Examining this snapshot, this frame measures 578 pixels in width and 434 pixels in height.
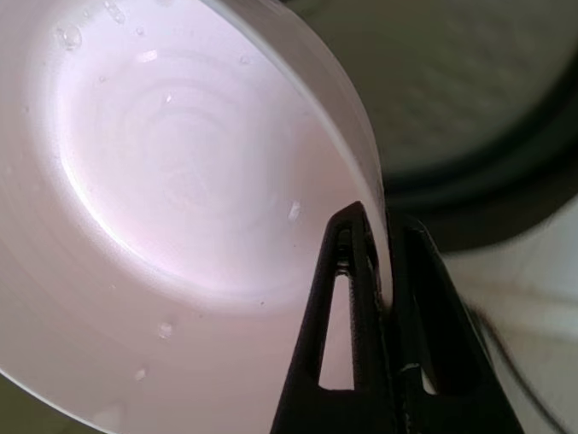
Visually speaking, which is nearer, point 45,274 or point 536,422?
point 45,274

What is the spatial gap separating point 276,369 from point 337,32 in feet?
0.647

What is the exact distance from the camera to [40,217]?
18.3cm

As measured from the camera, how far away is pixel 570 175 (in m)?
0.339

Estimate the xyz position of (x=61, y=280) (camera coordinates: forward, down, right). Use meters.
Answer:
(0.182, 0.021, -0.073)

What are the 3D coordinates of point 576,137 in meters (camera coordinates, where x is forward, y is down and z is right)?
(0.322, -0.048, 0.172)

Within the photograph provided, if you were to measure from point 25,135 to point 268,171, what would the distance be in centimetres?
7.6

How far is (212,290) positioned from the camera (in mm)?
190

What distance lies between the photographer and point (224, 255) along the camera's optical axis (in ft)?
0.605

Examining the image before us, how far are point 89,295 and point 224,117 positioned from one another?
0.246 ft

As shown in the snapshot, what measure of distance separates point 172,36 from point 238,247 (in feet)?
0.218

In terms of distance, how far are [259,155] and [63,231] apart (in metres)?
0.073

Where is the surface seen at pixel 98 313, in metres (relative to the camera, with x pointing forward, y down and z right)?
(0.182, 0.032, -0.061)

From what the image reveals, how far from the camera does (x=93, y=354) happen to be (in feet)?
0.572

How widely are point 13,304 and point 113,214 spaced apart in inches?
1.61

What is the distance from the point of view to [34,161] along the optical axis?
18.0 centimetres

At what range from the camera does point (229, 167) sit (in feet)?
0.555

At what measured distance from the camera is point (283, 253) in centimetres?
17.7

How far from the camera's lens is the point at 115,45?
0.159 m

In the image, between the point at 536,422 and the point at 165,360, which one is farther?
the point at 536,422

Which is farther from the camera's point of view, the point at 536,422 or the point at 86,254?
the point at 536,422
